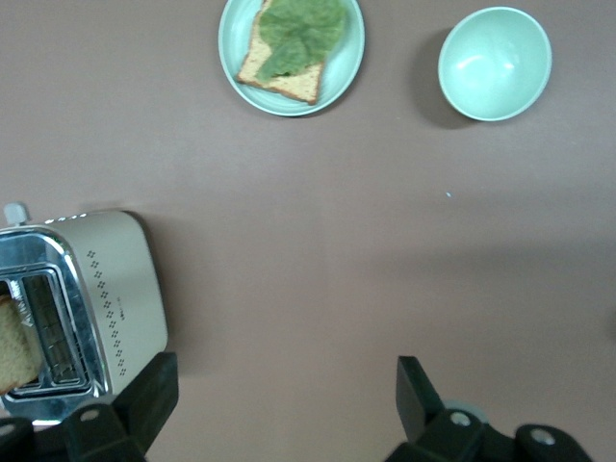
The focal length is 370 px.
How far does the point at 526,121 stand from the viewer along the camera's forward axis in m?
0.522

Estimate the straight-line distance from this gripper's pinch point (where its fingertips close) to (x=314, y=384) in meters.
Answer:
0.492

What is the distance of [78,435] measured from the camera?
9.8 cm

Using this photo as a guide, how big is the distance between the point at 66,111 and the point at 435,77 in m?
0.558

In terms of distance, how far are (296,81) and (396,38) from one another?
151 millimetres

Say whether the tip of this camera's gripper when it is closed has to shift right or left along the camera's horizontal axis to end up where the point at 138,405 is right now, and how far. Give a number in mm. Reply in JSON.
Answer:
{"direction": "left", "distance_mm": 45}

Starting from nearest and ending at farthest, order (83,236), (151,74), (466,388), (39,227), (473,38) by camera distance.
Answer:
(39,227) < (83,236) < (473,38) < (151,74) < (466,388)

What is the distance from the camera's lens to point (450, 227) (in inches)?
21.91

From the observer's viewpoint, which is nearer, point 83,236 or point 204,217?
point 83,236

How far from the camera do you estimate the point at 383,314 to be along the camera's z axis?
0.588 metres

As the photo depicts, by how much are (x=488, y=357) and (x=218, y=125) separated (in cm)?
55.2

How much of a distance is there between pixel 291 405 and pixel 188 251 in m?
0.311

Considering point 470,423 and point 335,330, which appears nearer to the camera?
point 470,423

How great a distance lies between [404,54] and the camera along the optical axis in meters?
0.520

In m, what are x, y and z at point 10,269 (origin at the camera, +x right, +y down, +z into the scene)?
(-0.353, 0.040, 0.433)

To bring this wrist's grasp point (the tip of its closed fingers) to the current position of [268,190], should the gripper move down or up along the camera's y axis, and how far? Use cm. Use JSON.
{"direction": "up", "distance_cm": 13.1}

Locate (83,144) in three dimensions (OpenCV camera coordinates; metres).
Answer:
(-0.358, -0.142, 0.581)

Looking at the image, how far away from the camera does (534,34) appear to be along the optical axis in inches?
18.09

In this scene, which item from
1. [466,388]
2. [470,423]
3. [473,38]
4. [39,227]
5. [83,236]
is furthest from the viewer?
[466,388]

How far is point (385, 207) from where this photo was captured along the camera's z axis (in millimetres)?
559

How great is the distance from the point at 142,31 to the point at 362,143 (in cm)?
36.3

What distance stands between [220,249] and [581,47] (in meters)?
0.587

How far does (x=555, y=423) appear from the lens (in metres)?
0.596

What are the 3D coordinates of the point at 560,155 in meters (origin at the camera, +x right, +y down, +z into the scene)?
(0.355, -0.113, 0.526)

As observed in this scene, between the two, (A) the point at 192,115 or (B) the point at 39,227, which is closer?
(B) the point at 39,227

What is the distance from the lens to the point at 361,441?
0.631m

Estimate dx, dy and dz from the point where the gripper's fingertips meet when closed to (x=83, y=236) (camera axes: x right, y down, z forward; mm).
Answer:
(-273, -61, 296)
